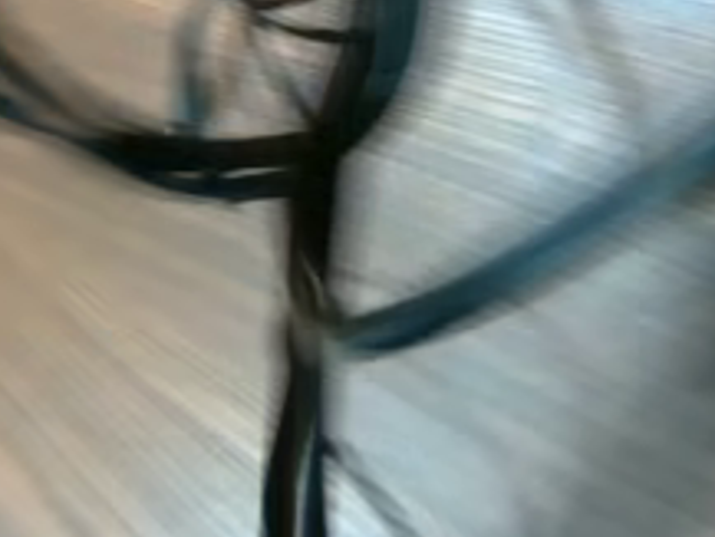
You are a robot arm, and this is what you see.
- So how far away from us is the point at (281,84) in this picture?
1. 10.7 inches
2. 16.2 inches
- 2
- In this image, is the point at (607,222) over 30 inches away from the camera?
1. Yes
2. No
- 2
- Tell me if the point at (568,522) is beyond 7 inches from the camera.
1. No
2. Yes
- 2
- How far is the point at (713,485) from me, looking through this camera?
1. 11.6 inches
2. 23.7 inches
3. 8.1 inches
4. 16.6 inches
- 1
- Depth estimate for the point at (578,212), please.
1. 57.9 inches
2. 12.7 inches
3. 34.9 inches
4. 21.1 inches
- 2
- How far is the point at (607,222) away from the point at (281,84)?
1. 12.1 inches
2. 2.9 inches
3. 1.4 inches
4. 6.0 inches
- 4
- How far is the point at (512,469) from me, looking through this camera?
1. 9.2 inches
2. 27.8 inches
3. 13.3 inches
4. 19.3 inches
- 3
